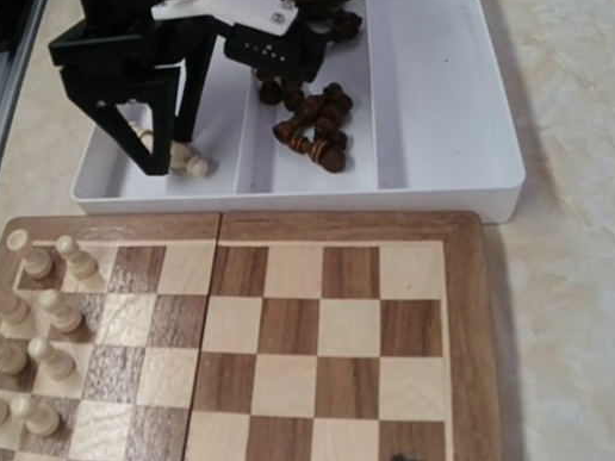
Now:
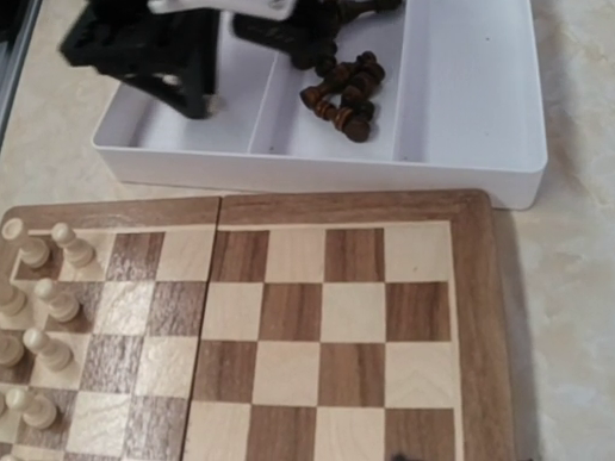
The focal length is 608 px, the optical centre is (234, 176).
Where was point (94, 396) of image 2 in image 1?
[96, 405]
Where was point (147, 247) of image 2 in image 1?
[148, 260]
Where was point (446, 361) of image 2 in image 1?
[437, 376]
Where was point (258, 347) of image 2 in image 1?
[256, 359]
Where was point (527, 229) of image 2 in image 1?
[515, 249]
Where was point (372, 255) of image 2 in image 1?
[368, 273]
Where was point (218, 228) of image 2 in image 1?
[219, 243]
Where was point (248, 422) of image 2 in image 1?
[247, 432]
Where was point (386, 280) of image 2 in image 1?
[381, 297]
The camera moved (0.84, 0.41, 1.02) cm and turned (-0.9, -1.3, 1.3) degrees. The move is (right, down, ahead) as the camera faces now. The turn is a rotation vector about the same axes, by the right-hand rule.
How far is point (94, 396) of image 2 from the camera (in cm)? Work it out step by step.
Same point in image 1: (96, 405)
Lens distortion: too large to triangulate
Estimated depth: about 28.3 cm
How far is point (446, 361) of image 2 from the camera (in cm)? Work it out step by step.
Same point in image 1: (437, 376)
Lens distortion: too large to triangulate
Estimated depth: about 25.5 cm
